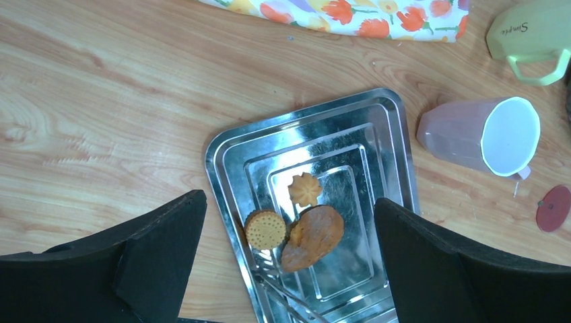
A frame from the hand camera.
What is the depth value of the spot at (65, 64)? [cm] Write numbers in words. Answer: Twenty-seven centimetres
What's the z-distance of the spot at (1, 114) from the camera? [cm] Write numbers in words. Answer: Twenty-seven centimetres
Does the spot at (192, 278) lie farther from the camera than the spot at (495, 52)? Answer: No
Camera distance of the spot at (240, 107)? [cm] Write numbers in words. Answer: Thirty-three centimetres
From this vantage point, how far off is the spot at (355, 283)? [cm] Write numbers in words. Answer: Forty-one centimetres
Could you estimate how far the spot at (309, 47) is from the camera? [cm] Write numbers in words. Answer: Thirty-four centimetres
